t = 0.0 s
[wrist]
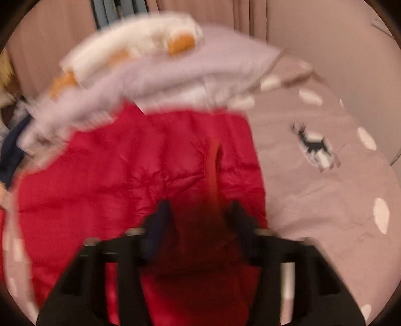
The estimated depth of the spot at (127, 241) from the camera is 6.9 cm.
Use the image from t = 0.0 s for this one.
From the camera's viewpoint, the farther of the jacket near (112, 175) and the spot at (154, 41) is the spot at (154, 41).
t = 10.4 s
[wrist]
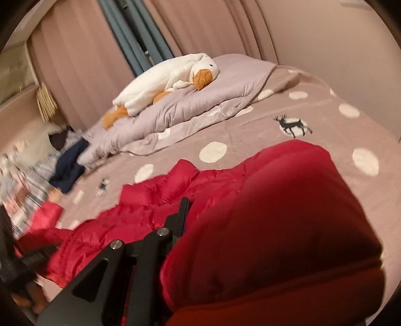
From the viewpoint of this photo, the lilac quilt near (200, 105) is 51.8 cm away.
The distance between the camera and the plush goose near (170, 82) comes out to 64.8 cm.
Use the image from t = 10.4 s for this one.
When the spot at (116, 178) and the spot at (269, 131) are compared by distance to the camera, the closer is the spot at (269, 131).
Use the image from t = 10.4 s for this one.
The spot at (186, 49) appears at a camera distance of 101.8 cm.
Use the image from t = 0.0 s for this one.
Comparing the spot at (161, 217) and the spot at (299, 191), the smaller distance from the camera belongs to the spot at (161, 217).
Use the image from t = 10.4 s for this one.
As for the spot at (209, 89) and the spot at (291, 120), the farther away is the spot at (209, 89).
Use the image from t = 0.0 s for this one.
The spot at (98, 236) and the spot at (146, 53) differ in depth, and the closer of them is the spot at (98, 236).
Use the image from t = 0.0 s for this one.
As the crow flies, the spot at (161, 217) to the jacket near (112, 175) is 11.8 cm.
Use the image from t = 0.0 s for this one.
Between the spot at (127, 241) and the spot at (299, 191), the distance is 19.3 cm.
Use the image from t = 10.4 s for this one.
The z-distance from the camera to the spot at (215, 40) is 97.1 cm.
